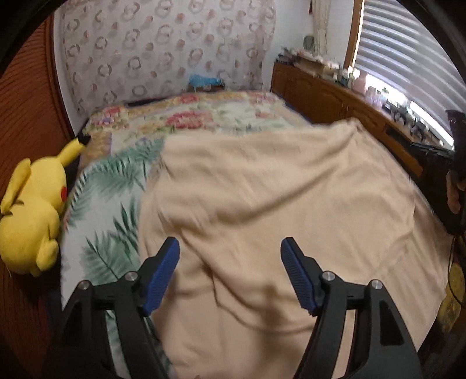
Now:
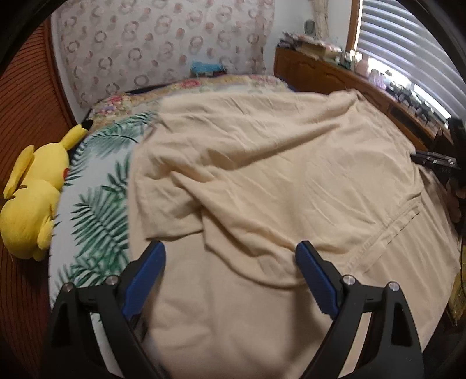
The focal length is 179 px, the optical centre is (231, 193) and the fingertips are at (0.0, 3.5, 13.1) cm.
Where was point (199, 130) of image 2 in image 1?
[205, 182]
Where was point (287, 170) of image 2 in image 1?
[288, 225]
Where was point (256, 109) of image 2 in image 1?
[259, 154]
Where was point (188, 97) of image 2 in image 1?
[192, 137]
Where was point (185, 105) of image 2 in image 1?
[189, 148]
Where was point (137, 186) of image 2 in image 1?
[148, 244]
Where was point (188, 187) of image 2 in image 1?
[198, 249]
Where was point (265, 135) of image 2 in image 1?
[269, 189]
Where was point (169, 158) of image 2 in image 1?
[178, 217]
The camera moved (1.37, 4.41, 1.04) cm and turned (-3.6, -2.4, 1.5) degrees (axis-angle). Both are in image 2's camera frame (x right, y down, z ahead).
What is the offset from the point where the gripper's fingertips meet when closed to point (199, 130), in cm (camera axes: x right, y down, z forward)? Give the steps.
Same point in image 1: (205, 182)
Lens distortion: too large to triangulate
Estimated depth: about 18.3 cm
Right of the camera: about -3.4 cm
Down from the camera: about -6.8 cm
From the fingertips = (right, down, depth) - fingertips = (-3.4, -6.8, 18.3) - (0.0, 3.5, 13.1) = (-3.4, -10.3, 5.2) cm
Would the fingertips close on that exact spot? no
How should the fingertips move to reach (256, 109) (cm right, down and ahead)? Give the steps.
Same point in image 1: (259, 154)
Lens distortion: too large to triangulate
Estimated depth: about 22.8 cm
Right of the camera: about 3.5 cm
Down from the camera: about -11.7 cm
From the fingertips = (right, down, depth) - fingertips = (3.5, -11.7, 22.8) - (0.0, 3.5, 13.1) = (3.5, -15.2, 9.7) cm
Would the fingertips close on that exact spot? no
